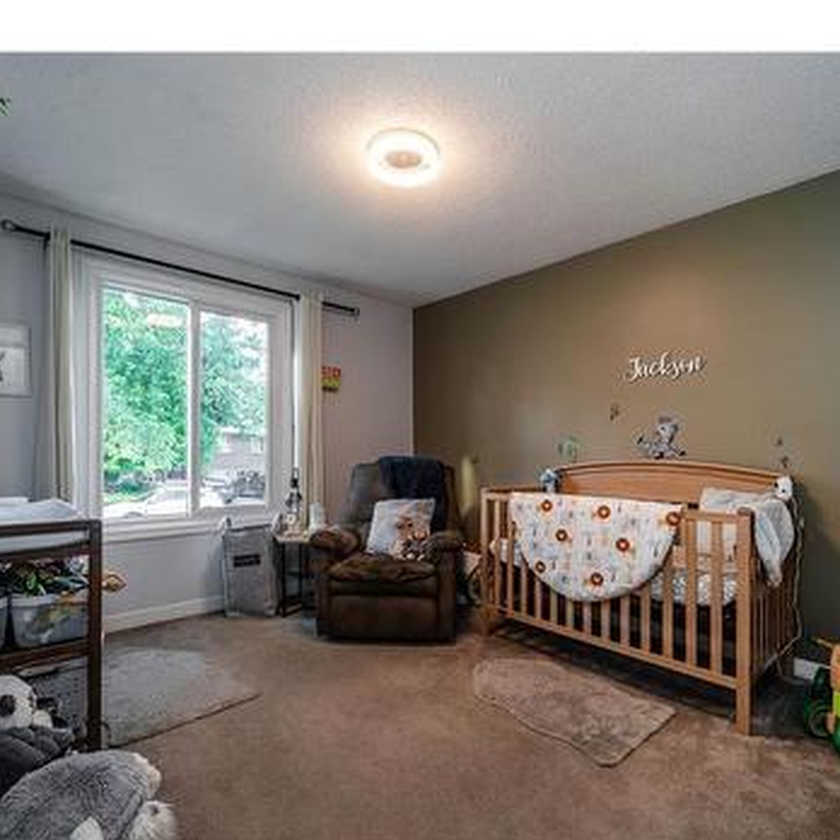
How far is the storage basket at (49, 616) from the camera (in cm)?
160.3
